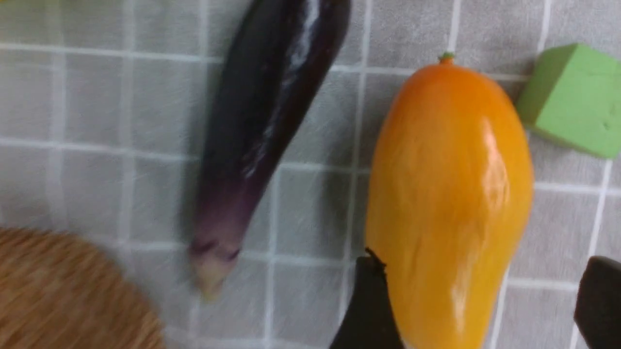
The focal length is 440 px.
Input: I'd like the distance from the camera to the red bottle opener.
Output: This photo doesn't show any red bottle opener.
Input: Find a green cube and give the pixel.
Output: (573, 97)
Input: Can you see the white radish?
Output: No
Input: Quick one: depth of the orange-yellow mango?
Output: About 14.6 cm.
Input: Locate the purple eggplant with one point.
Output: (266, 121)
